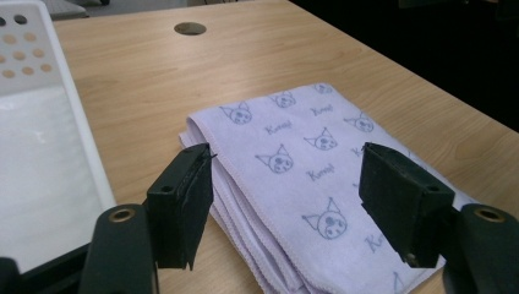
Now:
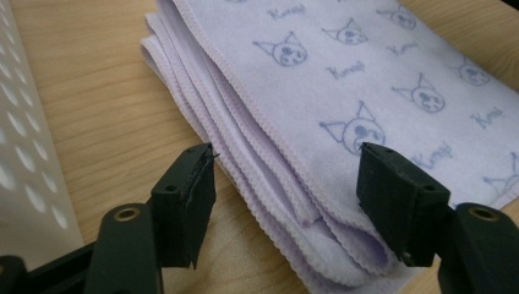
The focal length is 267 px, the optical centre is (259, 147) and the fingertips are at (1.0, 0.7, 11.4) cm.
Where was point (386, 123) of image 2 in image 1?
[347, 213]
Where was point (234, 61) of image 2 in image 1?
[243, 173]
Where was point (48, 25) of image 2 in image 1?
[111, 141]
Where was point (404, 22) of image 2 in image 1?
[364, 127]
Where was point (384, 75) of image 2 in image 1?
[348, 174]
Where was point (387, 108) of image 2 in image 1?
[349, 201]
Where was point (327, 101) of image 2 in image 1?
[307, 198]
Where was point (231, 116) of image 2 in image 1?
[243, 213]
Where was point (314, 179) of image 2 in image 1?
[298, 258]
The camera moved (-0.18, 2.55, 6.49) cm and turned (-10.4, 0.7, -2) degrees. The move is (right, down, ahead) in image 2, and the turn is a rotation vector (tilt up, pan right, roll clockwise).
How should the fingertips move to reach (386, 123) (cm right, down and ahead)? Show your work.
In image 1: (347, 213)
Lens distortion: small
Corrected for the turn = (347, 213) rotated by (10.4, -0.7, 2) degrees = (340, 166)
Disparity in x = 340 - 386 = -46 px
Pixels from centre = 340 - 259 = 81 px
Depth = (focal length * move right - pixels from centre * move ahead) / disparity = (267 * (-0.18) - 81 * 6.49) / (-46) = (-48.06 - 525.69) / (-46) = -573.75 / (-46) = 12.5 cm
Right of the camera = (x - centre x) * depth / focal length = (386 - 259) * 12.5 / 267 = 5.9 cm
Down from the camera = (y - centre y) * depth / focal length = (123 - 147) * 12.5 / 267 = -1.1 cm
From the fingertips = (right, down, depth) - fingertips = (5.9, -1.1, 12.5) - (1.0, 0.7, 11.4) = (4.9, -1.8, 1.1) cm
Is that point where the fingertips would close? no
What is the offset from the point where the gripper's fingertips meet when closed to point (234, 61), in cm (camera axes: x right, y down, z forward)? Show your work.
In image 1: (243, 173)
Lens distortion: small
Corrected for the turn = (243, 173) rotated by (10.4, -0.7, 2) degrees = (240, 124)
Disparity in y = 124 - 61 = 63 px
Pixels from centre = 124 - 147 = -23 px
Depth = (focal length * move down - pixels from centre * move ahead) / disparity = (267 * 2.55 - (-23) * 6.49) / 63 = (680.85 - (-149.27)) / 63 = 830.12 / 63 = 13.2 cm
Right of the camera = (x - centre x) * depth / focal length = (234 - 259) * 13.2 / 267 = -1.2 cm
Down from the camera = (y - centre y) * depth / focal length = (61 - 147) * 13.2 / 267 = -4.3 cm
From the fingertips = (right, down, depth) - fingertips = (-1.2, -4.3, 13.2) - (1.0, 0.7, 11.4) = (-2.2, -5.0, 1.8) cm
Is that point where the fingertips would close? no
